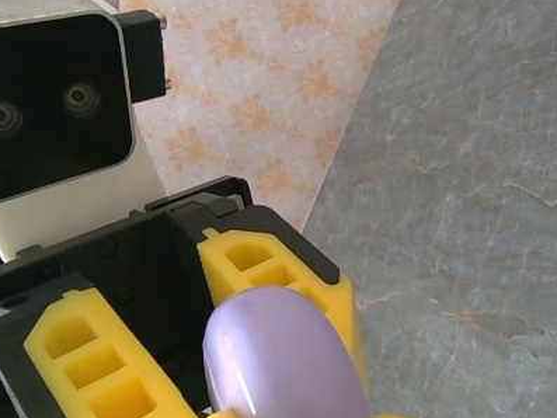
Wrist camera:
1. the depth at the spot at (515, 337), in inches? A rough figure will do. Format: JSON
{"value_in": 13}
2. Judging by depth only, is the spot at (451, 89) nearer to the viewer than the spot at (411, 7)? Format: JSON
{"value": true}
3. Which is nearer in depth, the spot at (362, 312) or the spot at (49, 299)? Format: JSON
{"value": "spot at (49, 299)"}
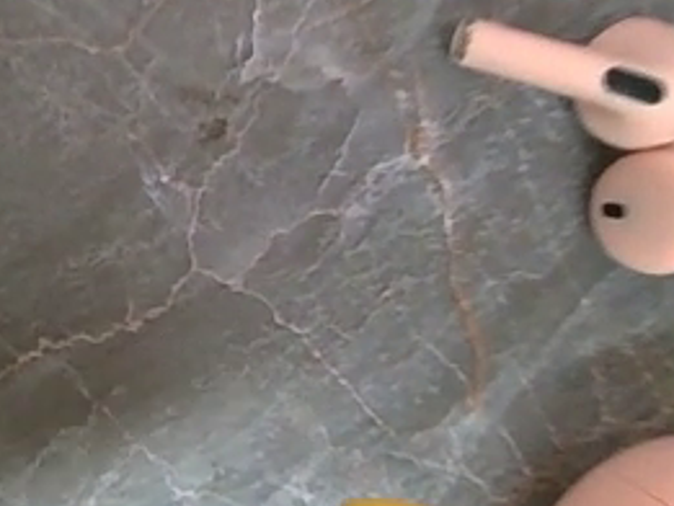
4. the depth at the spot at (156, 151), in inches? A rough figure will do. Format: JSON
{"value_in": 4}
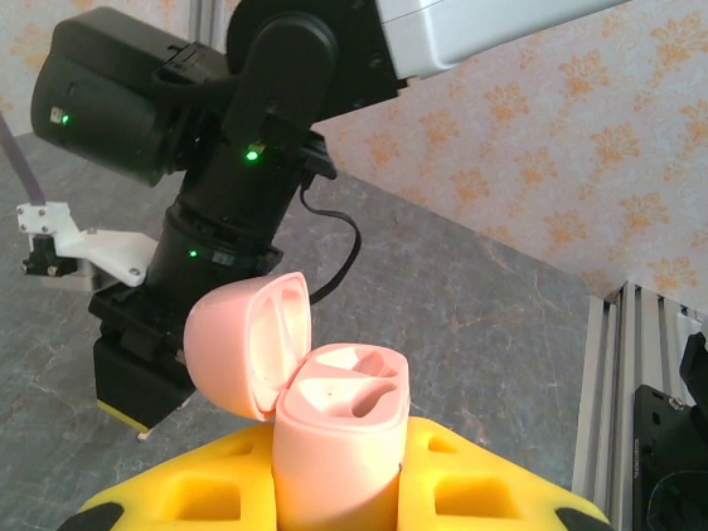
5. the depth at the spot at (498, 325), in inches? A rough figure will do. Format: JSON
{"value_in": 21}
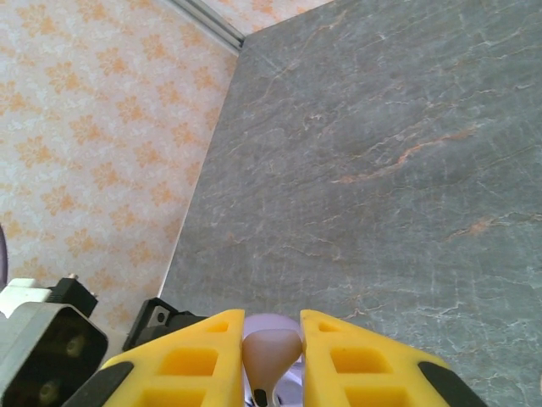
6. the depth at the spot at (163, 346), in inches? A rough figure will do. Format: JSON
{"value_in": 3}
